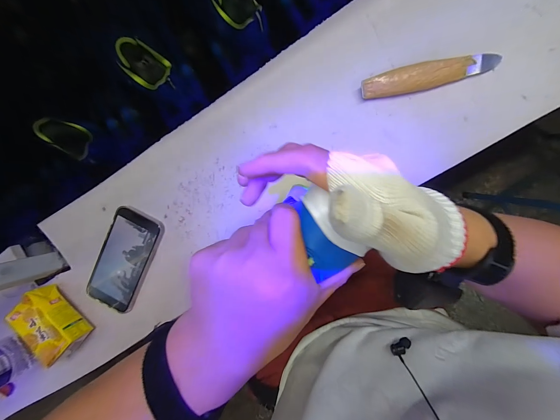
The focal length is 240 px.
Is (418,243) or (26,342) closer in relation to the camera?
(418,243)

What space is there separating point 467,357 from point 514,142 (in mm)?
1046

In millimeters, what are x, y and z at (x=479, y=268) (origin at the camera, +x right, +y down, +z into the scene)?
(157, 46, 192)

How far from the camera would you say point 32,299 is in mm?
377

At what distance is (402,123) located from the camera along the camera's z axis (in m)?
0.334

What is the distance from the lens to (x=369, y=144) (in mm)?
341

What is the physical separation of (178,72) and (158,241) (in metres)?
0.305

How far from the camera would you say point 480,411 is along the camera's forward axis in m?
0.193

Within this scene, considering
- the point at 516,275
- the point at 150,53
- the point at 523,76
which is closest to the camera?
the point at 516,275

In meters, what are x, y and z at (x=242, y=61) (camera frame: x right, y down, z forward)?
(-0.066, -0.256, 0.421)

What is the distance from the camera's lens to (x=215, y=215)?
37.9 centimetres

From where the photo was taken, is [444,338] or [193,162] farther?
[193,162]

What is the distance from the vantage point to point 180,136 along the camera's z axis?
0.373m

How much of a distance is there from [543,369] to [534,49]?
1.197 feet

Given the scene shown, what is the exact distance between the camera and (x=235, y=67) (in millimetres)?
424

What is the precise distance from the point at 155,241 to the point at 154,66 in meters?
0.269

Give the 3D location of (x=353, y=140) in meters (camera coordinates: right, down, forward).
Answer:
(0.102, -0.098, 0.342)

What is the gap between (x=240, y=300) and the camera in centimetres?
14.9

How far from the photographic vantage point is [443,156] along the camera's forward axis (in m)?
0.332

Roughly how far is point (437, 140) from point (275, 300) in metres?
0.321

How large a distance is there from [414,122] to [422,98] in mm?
32

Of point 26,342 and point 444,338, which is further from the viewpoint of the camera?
point 26,342

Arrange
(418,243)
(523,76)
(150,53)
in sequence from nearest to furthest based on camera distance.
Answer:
(418,243) < (523,76) < (150,53)
